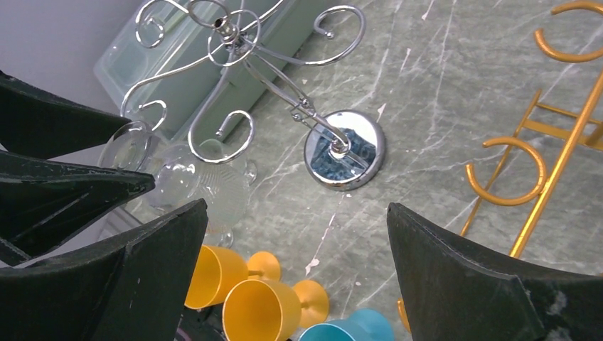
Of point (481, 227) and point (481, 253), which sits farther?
point (481, 227)

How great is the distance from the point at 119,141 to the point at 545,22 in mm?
605

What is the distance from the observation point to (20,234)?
172 millimetres

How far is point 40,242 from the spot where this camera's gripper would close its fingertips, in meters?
0.160

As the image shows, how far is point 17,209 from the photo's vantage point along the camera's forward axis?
16.9cm

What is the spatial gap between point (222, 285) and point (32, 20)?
1.874 ft

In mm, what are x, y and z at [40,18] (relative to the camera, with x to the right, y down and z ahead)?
(-473, -267, 543)

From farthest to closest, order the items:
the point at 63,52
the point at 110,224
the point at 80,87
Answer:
1. the point at 110,224
2. the point at 80,87
3. the point at 63,52

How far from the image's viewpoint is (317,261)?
520 mm

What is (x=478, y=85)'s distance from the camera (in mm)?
491

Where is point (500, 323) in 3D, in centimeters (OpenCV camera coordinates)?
(3.9, 3.1, 6.2)

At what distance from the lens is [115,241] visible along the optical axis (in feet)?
0.306

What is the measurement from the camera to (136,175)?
20.6 centimetres

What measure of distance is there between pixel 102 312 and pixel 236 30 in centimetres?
25.1

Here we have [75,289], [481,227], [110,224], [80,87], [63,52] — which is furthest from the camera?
[110,224]

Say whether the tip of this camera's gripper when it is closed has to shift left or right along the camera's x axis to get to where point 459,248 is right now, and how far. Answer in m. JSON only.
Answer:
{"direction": "right", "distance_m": 0.049}

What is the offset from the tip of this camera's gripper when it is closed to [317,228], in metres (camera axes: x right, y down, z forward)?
(0.024, 0.084, 0.387)

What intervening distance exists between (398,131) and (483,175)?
0.147 m

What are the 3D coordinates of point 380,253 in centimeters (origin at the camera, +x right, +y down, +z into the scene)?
(11.5, 13.2, 48.1)

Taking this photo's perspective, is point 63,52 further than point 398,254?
Yes

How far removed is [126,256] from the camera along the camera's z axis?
3.32 inches

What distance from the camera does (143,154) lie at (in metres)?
0.225

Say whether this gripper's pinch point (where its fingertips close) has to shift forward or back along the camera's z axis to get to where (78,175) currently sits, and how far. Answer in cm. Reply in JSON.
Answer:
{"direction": "forward", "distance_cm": 2.8}

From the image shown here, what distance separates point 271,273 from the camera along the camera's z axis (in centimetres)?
54.4

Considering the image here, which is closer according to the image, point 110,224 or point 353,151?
point 353,151

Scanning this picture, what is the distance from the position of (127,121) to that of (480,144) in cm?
46.2

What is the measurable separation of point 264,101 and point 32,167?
0.528 metres
